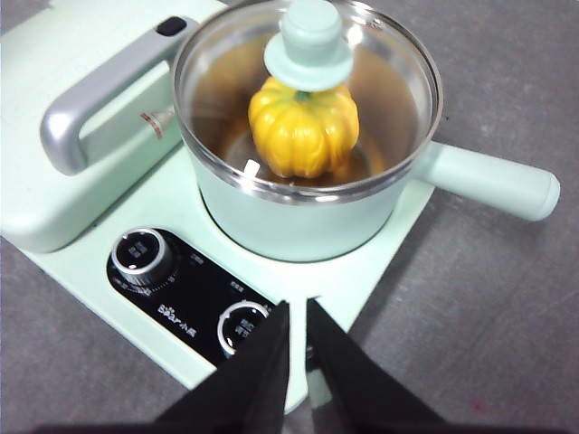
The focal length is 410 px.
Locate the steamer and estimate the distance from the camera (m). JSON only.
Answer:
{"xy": [308, 199], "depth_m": 0.210}

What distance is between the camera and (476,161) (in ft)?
0.814

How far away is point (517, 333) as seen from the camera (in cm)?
31.9

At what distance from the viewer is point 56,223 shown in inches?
10.22

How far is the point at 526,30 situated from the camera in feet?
1.623

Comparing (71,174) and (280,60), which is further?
(71,174)

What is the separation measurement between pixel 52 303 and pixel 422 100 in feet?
0.994

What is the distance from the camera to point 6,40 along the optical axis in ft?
1.084

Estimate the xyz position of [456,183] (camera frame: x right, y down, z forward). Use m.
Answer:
(0.098, -0.020, 0.252)

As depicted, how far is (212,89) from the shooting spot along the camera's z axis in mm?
272

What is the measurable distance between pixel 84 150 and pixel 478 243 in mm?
315

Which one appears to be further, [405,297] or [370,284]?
[405,297]

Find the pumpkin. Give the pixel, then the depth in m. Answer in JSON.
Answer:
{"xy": [302, 132], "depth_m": 0.274}

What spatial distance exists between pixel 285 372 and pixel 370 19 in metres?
0.233

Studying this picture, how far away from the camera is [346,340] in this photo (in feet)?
0.308

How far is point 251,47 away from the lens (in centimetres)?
28.1

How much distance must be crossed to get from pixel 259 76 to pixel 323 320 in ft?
0.763

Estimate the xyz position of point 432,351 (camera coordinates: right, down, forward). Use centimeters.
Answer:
(10.3, 10.2, 30.9)

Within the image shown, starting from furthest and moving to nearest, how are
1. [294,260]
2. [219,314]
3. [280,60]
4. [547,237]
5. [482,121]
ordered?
[482,121], [547,237], [294,260], [219,314], [280,60]
